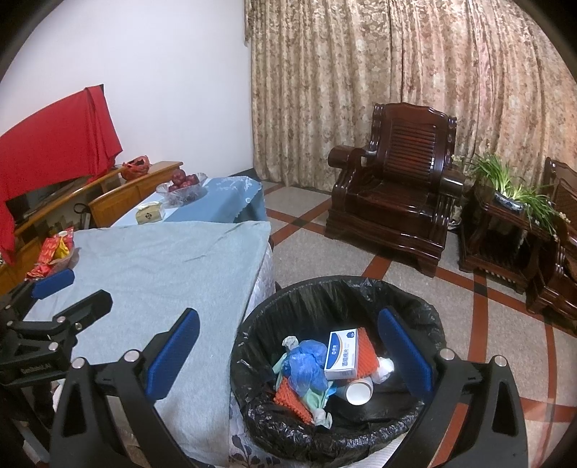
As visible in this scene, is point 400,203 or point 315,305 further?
point 400,203

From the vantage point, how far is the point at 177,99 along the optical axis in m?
1.60

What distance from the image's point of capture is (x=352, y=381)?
33.3 centimetres

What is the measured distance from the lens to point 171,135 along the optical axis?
5.686ft

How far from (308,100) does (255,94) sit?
2.533 feet

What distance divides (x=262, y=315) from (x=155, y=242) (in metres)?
0.51

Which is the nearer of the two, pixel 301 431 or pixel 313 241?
pixel 301 431

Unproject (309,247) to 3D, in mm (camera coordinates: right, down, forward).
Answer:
(139, 15, 1477)

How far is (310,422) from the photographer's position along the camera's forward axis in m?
0.31

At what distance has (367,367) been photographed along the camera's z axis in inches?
13.49

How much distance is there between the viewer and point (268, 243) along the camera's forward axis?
0.62m

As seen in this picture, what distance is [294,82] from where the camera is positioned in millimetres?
1896

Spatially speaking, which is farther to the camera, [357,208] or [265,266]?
[357,208]

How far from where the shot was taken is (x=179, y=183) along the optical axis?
0.92 meters

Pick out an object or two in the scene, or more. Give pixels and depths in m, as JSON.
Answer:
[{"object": "black liner", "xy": [324, 298], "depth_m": 0.446}, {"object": "table", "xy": [173, 262], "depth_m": 0.565}, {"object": "paper cup", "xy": [358, 392], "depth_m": 0.319}, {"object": "blue plastic bag", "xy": [305, 364], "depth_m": 0.351}]

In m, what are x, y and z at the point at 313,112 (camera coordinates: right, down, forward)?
(0.258, -1.382, 1.999)

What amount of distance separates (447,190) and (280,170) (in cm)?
200.9

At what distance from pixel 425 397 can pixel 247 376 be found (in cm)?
27.3
